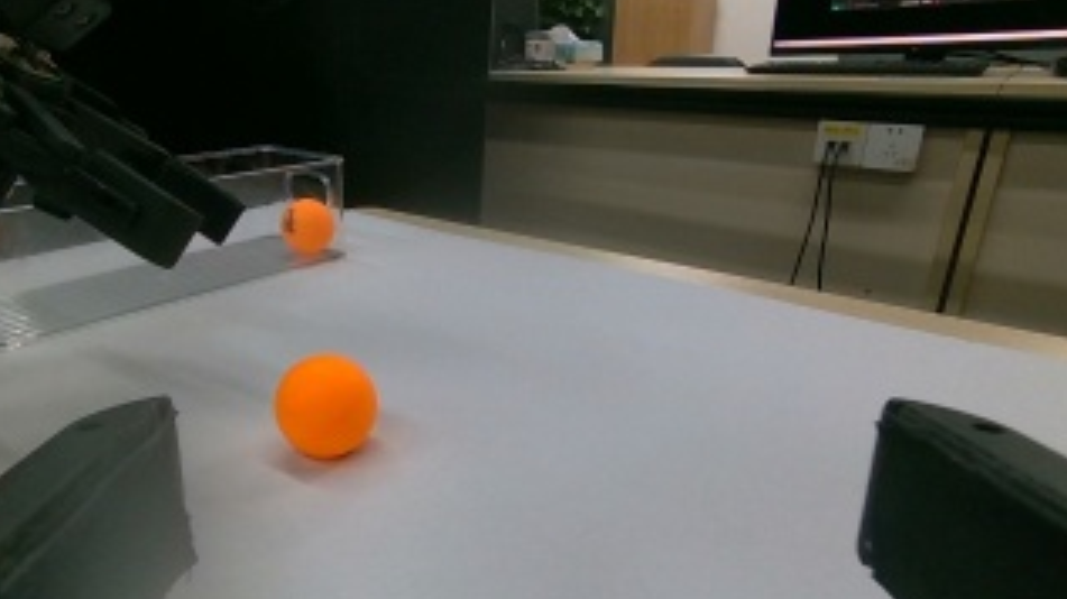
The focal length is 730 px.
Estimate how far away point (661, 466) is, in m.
0.28
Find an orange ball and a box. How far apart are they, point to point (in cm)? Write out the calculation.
Orange ball: at (328, 402), depth ≈ 27.0 cm
Box: at (35, 277), depth ≈ 39.0 cm
Offset across the image ≈ 18.9 cm
Depth offset = 39.0 - 27.0 = 12.0 cm
Total distance = √(offset across the image² + depth offset²) = √(18.9² + 12.0²) = 22.4 cm
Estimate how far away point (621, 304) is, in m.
0.44
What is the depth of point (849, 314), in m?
0.43
